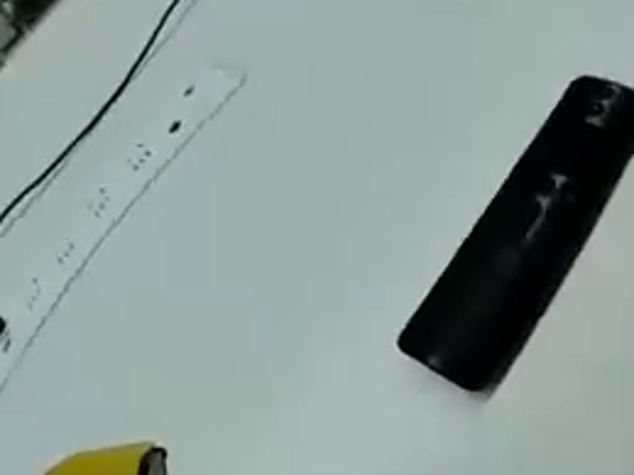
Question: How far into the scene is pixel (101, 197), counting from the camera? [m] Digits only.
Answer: 0.35

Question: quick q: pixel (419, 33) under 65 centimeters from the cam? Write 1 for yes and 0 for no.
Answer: 1

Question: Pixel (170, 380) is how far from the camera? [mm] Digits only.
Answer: 246

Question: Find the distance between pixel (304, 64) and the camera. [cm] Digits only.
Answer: 32

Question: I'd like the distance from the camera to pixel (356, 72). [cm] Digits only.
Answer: 29

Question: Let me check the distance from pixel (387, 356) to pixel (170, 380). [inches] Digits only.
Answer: 5

